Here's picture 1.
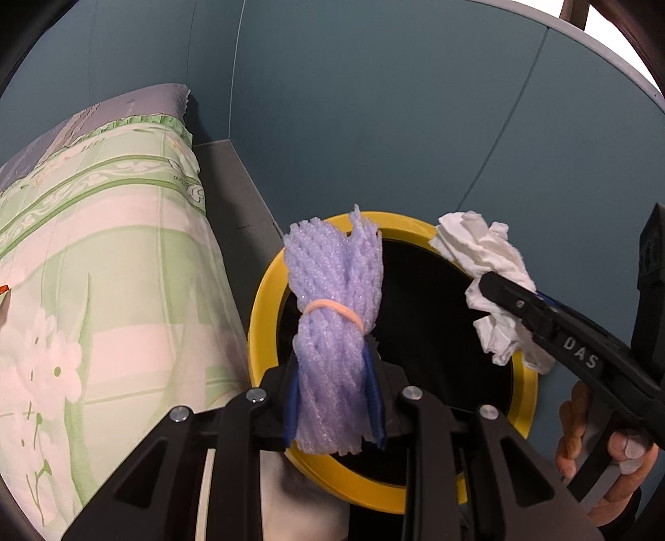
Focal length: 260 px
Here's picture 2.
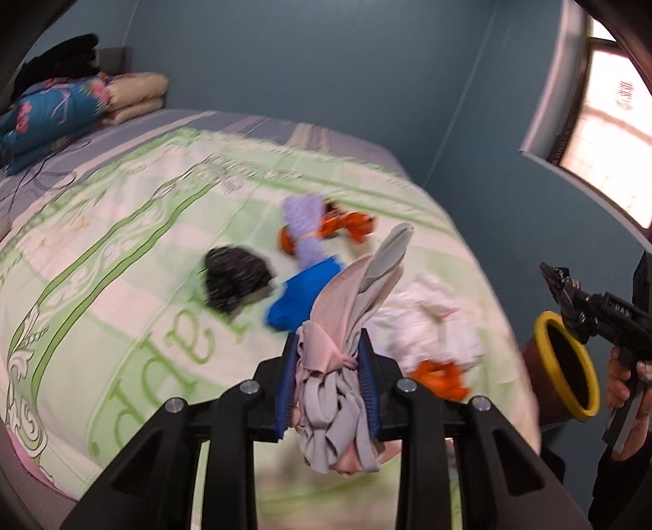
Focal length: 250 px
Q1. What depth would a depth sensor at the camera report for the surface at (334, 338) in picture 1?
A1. 99mm.

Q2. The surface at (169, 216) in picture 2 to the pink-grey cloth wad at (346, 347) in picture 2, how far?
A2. 373mm.

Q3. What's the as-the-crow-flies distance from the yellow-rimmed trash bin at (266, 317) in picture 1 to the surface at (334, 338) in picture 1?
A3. 77mm.

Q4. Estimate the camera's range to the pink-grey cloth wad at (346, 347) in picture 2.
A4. 109mm.

